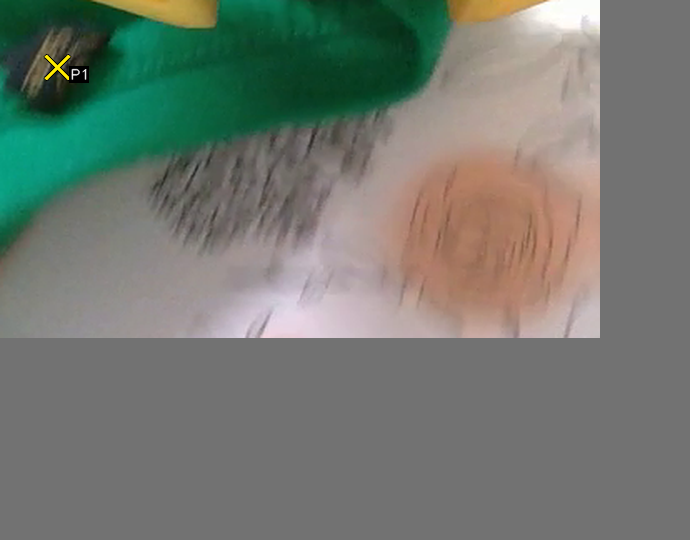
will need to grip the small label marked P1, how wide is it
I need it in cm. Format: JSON {"estimate_cm": 1.3}
